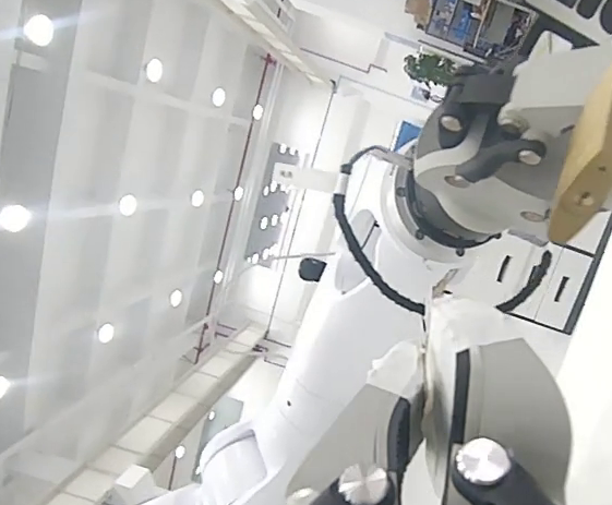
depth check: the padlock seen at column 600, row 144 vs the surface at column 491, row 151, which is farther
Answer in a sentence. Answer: Between the padlock seen at column 600, row 144 and the surface at column 491, row 151, the one lying at greater depth is the surface at column 491, row 151.
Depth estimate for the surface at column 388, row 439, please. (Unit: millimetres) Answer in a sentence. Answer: The depth of the surface at column 388, row 439 is 93 millimetres.
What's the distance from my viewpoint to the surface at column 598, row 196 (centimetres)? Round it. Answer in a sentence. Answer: The range from the camera to the surface at column 598, row 196 is 13 centimetres.
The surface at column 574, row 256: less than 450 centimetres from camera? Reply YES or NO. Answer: YES
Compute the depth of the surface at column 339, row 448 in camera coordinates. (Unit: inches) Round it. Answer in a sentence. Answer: Seen from the camera, the surface at column 339, row 448 lies at a depth of 4 inches.
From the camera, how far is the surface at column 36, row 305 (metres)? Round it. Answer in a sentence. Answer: The distance between the lens and the surface at column 36, row 305 is 4.52 metres.
